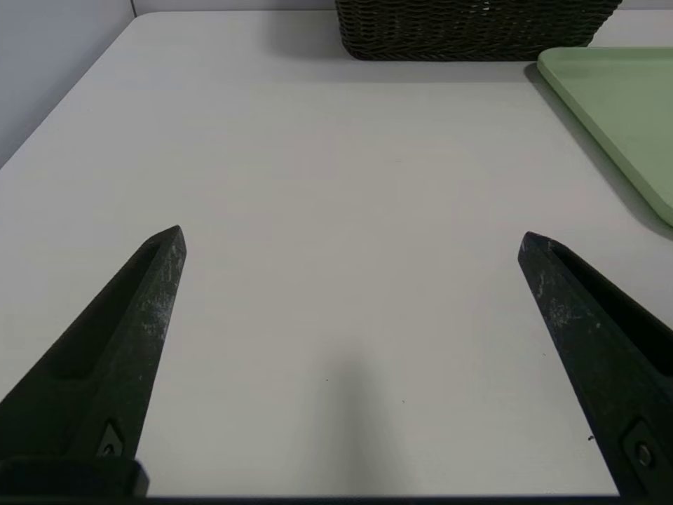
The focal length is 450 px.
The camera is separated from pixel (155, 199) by 280 mm.
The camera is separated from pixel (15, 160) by 310 mm.
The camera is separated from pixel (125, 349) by 81 mm.
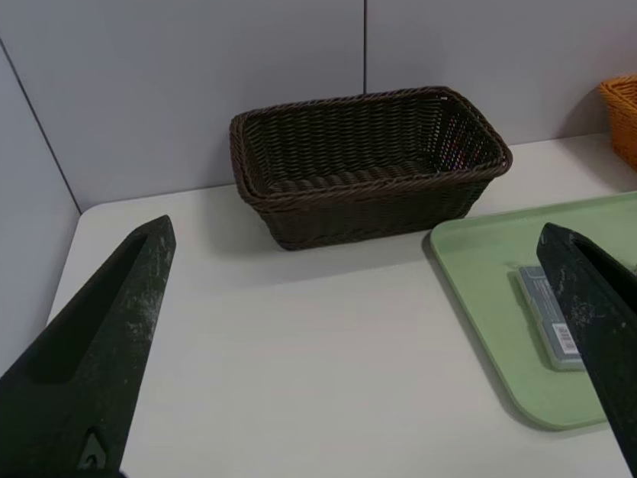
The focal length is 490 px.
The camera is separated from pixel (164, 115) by 615 mm.
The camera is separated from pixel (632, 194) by 602 mm.
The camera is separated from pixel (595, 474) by 362 mm.
